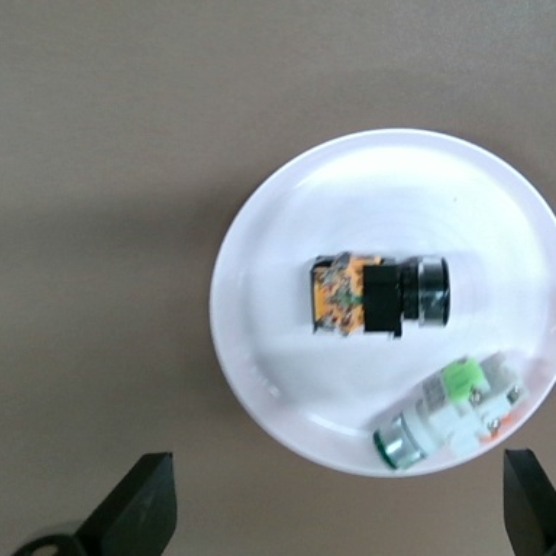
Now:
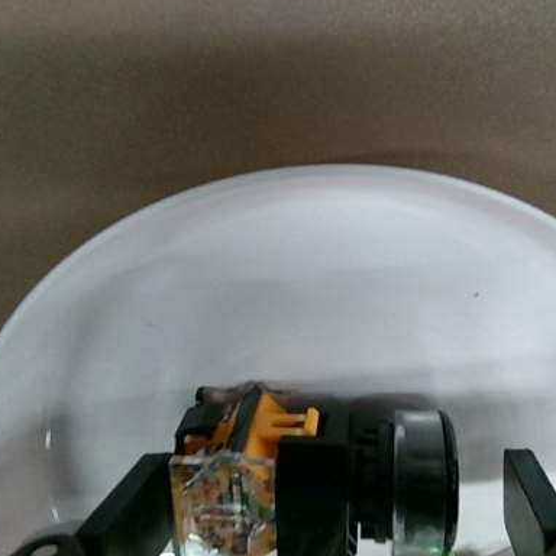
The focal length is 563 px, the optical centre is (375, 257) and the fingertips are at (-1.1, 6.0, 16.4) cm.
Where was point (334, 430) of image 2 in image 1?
[389, 262]
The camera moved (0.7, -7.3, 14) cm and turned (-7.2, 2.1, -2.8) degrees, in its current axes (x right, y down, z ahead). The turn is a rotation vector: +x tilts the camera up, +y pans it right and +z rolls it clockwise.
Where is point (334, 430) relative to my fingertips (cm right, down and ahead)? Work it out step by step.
In image 1: (389, 262)
Lens distortion: small
With the camera's turn undone = (389, 262) rotated by (7.2, -2.1, 2.8) degrees = (370, 191)
Parallax in y = 191 - 430 = -239 px
Pixels from centre = 191 - 257 = -66 px
Depth = (focal length * move down - pixels from centre * move ahead) / parallax = (563 * (-7.3) - (-66) * 14) / (-239) = (-4109.9 - (-924)) / (-239) = -3185.9 / (-239) = 13.3 cm
Right of the camera = (x - centre x) * depth / focal length = (334 - 375) * 13.3 / 563 = -1.0 cm
Down from the camera = (y - centre y) * depth / focal length = (430 - 257) * 13.3 / 563 = 4.1 cm
From the fingertips = (right, down, depth) - fingertips = (-1.0, 4.1, 13.3) - (-1.1, 6.0, 16.4) = (0.1, -1.9, -3.1) cm
Would closing now pinch that exact spot? no
